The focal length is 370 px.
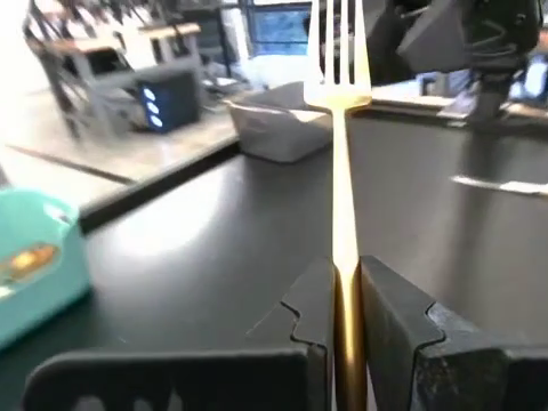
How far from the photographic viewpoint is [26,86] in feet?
13.520

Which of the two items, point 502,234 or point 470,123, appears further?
point 470,123

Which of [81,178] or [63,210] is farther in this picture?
[81,178]

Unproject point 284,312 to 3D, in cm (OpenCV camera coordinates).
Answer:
(0.2, 2.1, 7.1)

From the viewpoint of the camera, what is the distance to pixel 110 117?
11.198 feet

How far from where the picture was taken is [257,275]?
1.219ft

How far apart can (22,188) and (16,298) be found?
147mm

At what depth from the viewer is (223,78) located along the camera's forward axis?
14.097 ft

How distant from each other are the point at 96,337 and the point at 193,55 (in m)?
3.791

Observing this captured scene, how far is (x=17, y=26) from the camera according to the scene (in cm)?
388.0

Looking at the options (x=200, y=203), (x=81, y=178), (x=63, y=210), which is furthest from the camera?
(x=81, y=178)

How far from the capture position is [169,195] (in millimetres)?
539

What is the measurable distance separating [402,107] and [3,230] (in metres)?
0.696

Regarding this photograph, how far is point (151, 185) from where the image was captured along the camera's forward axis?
1.801 feet

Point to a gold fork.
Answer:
(338, 136)

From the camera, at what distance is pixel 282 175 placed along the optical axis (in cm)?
56.7

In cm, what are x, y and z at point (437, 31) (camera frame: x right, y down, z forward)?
(8.7, -9.2, 18.8)

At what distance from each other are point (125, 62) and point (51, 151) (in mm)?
968
